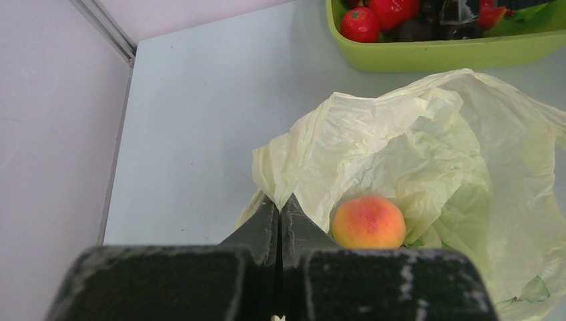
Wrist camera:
Of pixel column 109, row 114 and the bag located at column 427, row 147, is the latter farther from the camera?
[A] Yes
[B] No
[B]
Need depth of pixel column 416, row 228 from the camera.
[A] 325mm
[B] 622mm
[A]
Determine whether pixel column 540, row 207 is positioned farther from the camera than pixel column 291, row 20.
[A] Yes
[B] No
[B]
So how far away from us is pixel column 494, row 158 in this picture?
[A] 223mm
[B] 321mm
[B]
Is it pixel column 46, row 156 or pixel column 485, row 131 that's farther from the camera?
[A] pixel column 485, row 131
[B] pixel column 46, row 156
[B]
